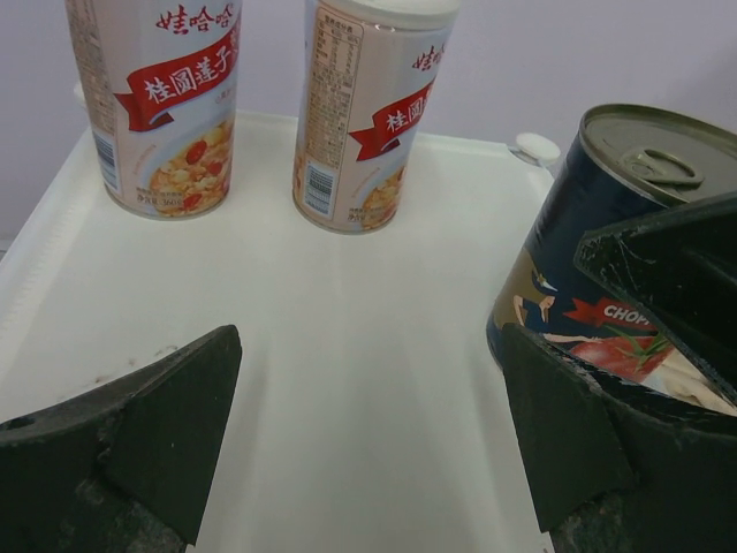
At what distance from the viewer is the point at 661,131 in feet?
0.536

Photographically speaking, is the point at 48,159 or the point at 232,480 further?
the point at 48,159

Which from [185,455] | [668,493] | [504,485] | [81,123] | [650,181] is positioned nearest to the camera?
[668,493]

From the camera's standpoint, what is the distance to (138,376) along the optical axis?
0.099 metres

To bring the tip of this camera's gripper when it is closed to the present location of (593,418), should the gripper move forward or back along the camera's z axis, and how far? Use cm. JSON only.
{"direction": "back", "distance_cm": 6.3}

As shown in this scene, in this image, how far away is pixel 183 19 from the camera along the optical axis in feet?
0.541

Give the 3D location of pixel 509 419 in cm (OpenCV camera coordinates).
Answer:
(5.8, 6.2, 19.4)

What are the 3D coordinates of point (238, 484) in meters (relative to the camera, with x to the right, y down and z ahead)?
(-0.048, 0.073, 0.157)

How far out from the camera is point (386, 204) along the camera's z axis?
246mm

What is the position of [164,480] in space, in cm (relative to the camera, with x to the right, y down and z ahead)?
(-4.5, 4.3, 9.4)

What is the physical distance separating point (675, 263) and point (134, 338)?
0.638 feet

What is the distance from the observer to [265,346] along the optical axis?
0.195 meters

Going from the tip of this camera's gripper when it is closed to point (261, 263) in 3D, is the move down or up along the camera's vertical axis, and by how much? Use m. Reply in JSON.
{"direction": "up", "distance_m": 0.025}

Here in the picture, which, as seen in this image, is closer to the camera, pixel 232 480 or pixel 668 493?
pixel 668 493

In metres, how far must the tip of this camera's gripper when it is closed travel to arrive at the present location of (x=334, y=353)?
0.056

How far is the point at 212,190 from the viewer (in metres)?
0.234

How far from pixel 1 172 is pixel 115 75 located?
439 mm

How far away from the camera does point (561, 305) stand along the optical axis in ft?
0.544

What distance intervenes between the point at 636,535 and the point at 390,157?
180 millimetres

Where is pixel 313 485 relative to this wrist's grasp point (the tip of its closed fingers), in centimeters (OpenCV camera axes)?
(-2.0, 5.7, 1.2)

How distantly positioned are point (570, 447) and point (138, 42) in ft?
0.632

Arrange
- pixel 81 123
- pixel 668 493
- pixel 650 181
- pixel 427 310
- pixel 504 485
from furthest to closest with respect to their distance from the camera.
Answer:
pixel 81 123 > pixel 427 310 > pixel 504 485 > pixel 650 181 > pixel 668 493

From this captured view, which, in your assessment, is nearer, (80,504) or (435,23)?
(80,504)

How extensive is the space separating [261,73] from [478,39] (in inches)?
8.16

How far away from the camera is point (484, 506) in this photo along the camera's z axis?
0.549 ft

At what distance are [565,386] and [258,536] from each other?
113 millimetres

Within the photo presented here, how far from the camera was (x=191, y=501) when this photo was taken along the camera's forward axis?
109 mm
